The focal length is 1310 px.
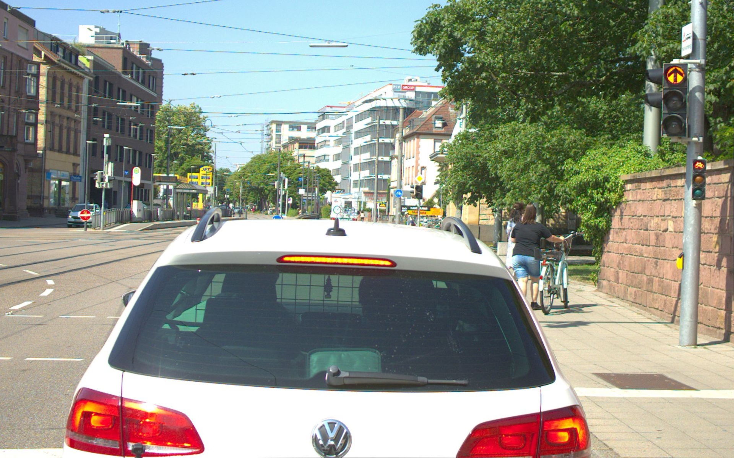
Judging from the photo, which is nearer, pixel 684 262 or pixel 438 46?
pixel 684 262

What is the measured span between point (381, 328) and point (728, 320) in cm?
1261

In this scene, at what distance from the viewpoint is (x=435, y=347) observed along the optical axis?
3727mm

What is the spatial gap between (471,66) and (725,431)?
21823 millimetres

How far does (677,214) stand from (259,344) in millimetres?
15430

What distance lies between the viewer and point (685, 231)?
58.8 ft

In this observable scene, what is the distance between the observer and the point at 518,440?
3.67m

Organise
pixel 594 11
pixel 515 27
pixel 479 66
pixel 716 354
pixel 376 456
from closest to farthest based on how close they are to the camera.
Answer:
pixel 376 456
pixel 716 354
pixel 594 11
pixel 515 27
pixel 479 66

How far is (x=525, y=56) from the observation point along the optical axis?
25372mm

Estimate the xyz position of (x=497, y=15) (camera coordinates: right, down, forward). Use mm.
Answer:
(2646, -4150, 26151)

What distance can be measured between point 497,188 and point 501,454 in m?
48.8

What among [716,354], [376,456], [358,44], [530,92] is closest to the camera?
[376,456]

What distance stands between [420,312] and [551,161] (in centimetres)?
3508

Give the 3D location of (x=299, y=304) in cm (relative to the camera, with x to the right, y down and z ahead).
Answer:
(-19, 23, 373)

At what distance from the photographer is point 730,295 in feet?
51.5

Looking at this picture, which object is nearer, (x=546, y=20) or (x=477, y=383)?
(x=477, y=383)

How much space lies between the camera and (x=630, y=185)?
21236 millimetres

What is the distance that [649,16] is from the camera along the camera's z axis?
25967mm

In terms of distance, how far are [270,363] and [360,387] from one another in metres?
0.26

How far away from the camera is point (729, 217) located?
52.0 feet

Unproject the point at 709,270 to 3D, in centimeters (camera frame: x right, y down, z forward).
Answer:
(440, 58, 1670)

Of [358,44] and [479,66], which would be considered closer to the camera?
[479,66]

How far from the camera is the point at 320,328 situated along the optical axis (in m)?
3.81
